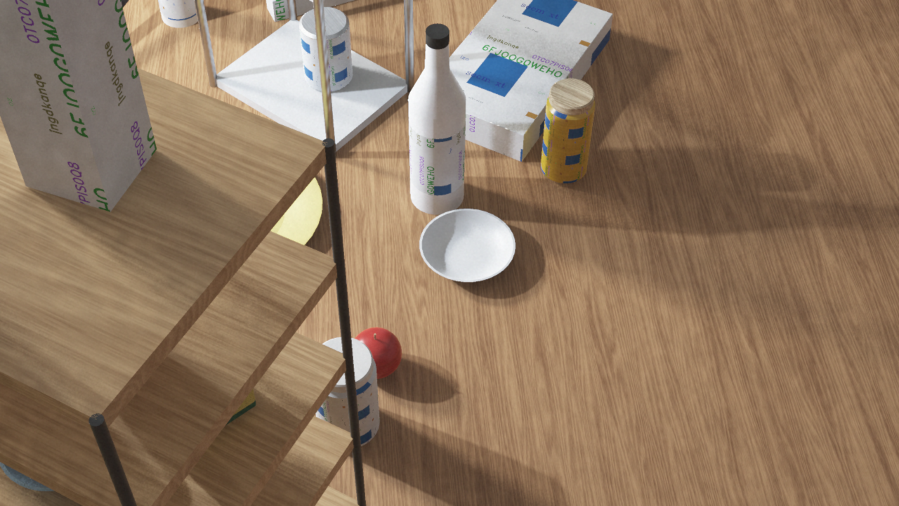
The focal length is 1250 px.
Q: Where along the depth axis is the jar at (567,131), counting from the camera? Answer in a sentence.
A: The estimated depth of the jar at (567,131) from the camera is 1.72 m.
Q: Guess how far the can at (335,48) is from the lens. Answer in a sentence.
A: The can at (335,48) appears at a camera distance of 1.84 m.
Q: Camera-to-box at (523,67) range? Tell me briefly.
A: The depth at the box at (523,67) is 1.89 m.
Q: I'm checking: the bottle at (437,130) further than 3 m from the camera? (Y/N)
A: N.
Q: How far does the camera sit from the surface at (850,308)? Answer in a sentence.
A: From the look of it, the surface at (850,308) is 1.66 m from the camera.
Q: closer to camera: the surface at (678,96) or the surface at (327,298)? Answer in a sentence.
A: Out of the surface at (678,96) and the surface at (327,298), closest to the camera is the surface at (327,298).
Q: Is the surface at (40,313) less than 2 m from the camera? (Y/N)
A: Y.
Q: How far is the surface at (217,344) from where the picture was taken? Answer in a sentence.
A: Measured from the camera, the surface at (217,344) is 0.95 m away.
